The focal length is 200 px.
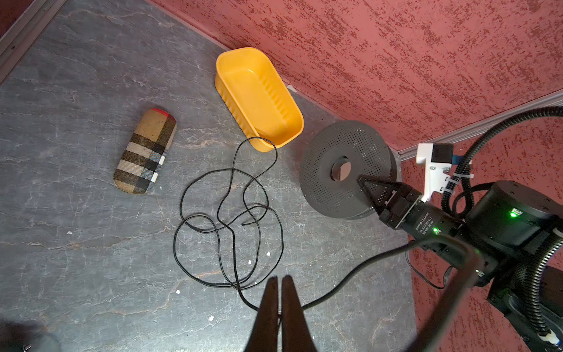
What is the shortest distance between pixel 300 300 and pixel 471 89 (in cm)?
74.7

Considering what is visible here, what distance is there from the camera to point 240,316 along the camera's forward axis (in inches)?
15.83

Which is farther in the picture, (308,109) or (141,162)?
(308,109)

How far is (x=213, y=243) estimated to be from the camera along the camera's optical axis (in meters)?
0.41

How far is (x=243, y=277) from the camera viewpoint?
0.42 metres

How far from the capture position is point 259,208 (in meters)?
0.48

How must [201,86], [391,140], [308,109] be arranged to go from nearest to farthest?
[201,86]
[308,109]
[391,140]

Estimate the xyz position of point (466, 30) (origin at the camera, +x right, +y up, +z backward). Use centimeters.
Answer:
(42.8, 30.8, -45.2)

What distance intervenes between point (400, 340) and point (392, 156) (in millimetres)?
579

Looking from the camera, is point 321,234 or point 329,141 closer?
point 329,141

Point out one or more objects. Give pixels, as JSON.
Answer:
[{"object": "wire", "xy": [228, 219]}]

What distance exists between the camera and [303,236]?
527 mm

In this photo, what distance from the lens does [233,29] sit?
0.53 m

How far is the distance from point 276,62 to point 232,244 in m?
0.50

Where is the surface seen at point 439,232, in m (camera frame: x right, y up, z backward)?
(0.227, -0.077, -0.281)

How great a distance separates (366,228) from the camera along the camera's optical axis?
663mm

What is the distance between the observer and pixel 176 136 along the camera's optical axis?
425 mm

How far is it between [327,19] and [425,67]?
303 mm
